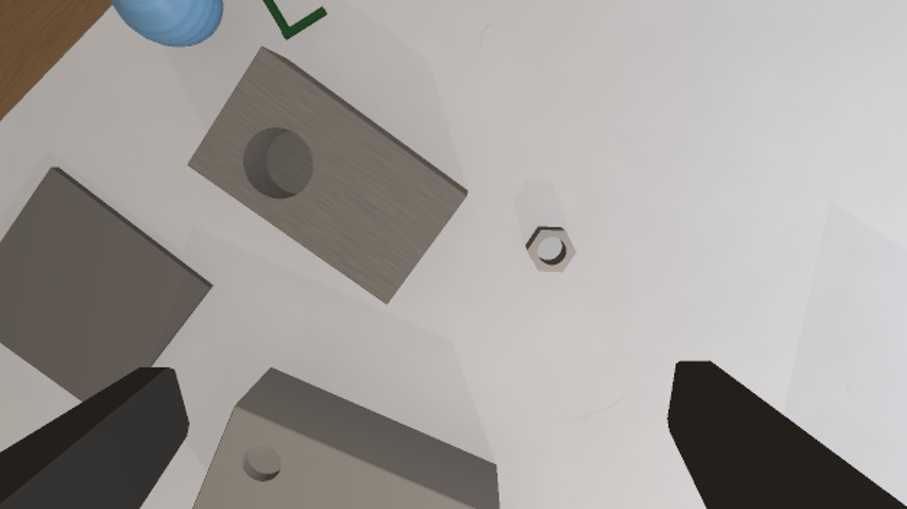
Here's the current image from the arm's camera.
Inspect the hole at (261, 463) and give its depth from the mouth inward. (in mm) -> 5 millimetres
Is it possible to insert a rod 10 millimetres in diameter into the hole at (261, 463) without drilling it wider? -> yes
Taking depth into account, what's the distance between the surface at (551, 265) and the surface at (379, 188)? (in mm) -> 84 millimetres
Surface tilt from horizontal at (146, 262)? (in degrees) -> 0°
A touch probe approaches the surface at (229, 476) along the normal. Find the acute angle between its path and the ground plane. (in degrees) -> 90°
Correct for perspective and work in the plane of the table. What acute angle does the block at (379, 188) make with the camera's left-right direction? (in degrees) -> 36°
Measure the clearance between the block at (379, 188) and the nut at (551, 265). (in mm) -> 37 millimetres
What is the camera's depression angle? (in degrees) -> 77°
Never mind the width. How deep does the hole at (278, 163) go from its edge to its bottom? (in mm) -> 21 millimetres
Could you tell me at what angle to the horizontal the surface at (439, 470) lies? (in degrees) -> 90°
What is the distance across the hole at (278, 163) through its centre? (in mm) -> 29 millimetres
